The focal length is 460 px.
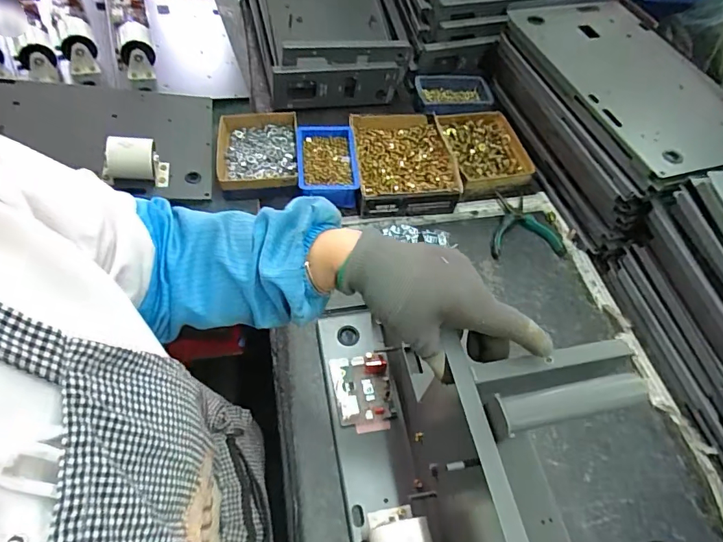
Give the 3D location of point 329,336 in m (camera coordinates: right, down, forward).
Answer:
(-0.043, 0.089, 0.617)

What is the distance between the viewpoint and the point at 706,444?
0.601 metres

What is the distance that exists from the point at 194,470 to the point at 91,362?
0.321 ft

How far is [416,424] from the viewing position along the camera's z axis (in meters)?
0.561

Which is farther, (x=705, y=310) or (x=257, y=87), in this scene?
(x=257, y=87)

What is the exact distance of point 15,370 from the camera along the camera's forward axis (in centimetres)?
20.1

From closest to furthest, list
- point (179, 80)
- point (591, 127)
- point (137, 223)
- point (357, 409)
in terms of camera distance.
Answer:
1. point (137, 223)
2. point (357, 409)
3. point (591, 127)
4. point (179, 80)

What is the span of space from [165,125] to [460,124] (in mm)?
544

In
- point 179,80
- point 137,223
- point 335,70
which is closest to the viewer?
point 137,223

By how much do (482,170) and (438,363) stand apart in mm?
552

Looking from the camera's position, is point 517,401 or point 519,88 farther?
point 519,88

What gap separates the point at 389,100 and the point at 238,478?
0.745m

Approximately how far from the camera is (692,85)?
719 mm

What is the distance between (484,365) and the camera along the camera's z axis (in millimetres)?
363

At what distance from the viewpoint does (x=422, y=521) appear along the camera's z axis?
455 mm

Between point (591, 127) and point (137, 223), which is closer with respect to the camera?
point (137, 223)

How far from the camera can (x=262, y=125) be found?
2.760ft

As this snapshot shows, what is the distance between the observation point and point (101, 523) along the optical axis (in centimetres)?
21.1

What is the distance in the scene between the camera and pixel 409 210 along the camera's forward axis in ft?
2.516

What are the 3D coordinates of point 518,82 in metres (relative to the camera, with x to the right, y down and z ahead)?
(0.286, -0.344, 0.836)

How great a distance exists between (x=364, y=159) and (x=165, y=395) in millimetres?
622

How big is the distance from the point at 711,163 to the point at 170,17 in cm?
109.9

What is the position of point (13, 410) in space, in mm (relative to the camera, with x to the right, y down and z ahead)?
(-149, 60, 194)
